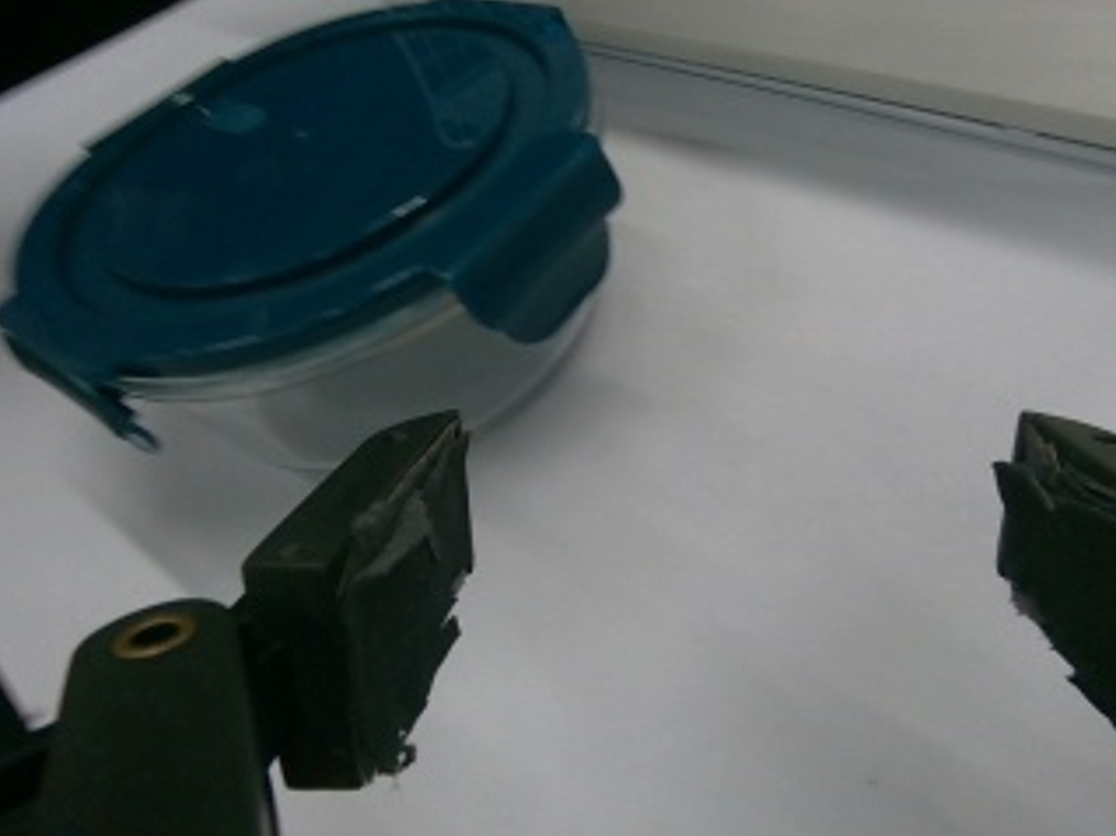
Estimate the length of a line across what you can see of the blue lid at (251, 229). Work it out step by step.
Actual size ≈ 14.0 cm
Edge pixels: (16, 291), (591, 140)
Size in the image = sqrt((591 - 16)^2 + (291 - 140)^2) = 594 px
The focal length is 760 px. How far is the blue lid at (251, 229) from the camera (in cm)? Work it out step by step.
Distance from the camera = focal length * actual size / size in the image = 760 * 14.0 / 594 = 17.9 cm
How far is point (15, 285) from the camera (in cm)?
17.8
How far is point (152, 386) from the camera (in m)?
0.157
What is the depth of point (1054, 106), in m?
0.230
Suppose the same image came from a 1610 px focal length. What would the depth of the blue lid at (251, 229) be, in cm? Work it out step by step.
Distance from the camera = focal length * actual size / size in the image = 1610 * 14.0 / 594 = 37.9 cm
